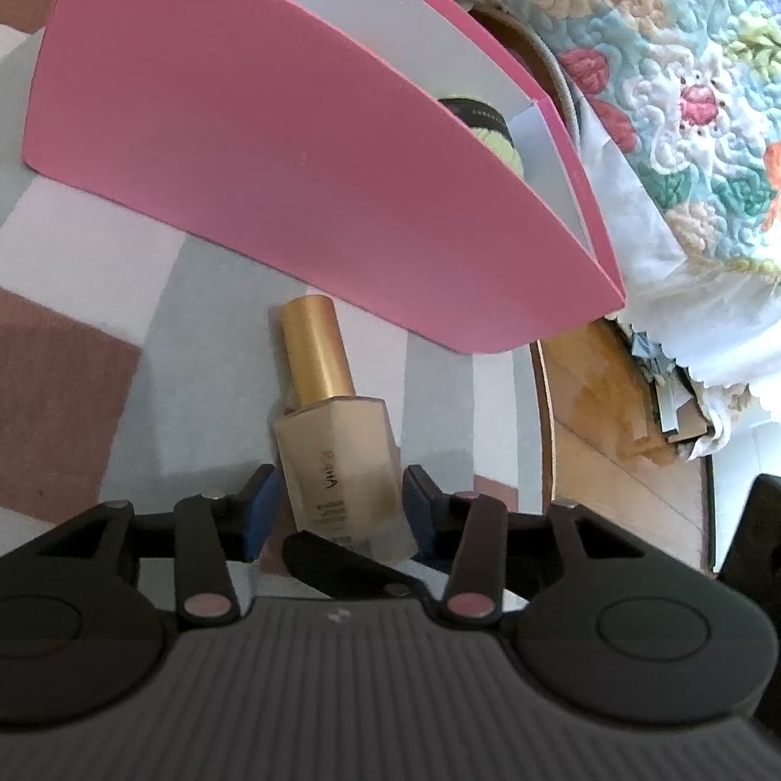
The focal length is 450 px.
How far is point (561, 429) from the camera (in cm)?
36.5
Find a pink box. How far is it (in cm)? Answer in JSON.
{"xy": [289, 134], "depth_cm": 12.7}
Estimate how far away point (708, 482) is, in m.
1.243
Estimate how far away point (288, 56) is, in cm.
10.0
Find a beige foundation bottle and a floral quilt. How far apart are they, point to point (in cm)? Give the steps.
Beige foundation bottle: pixel (336, 443), depth: about 14.4 cm
Floral quilt: pixel (670, 91), depth: about 22.6 cm
Difference across the image: about 35.8 cm
Depth difference = 22.6 - 14.4 = 8.2 cm
Straight-line distance = sqrt(difference across the image^2 + depth difference^2) = sqrt(35.8^2 + 8.2^2) = 36.7 cm
